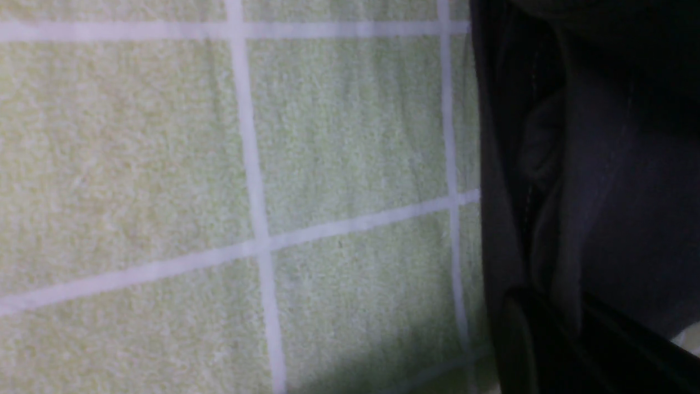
(1) Need depth of the tablecloth at column 133, row 164 from the camera. Roughly is fine. It may not be in the frame, in which case answer null.
Solution: 3 inches
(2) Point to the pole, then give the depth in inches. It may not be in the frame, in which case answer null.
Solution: null
(3) Is the surface at column 252, row 256 less than 7 inches out from the lens?
Solution: Yes
(4) Measure how far the surface at column 516, row 162 and the surface at column 174, row 327 are from each other. Roughly is fine.
Solution: 3 inches
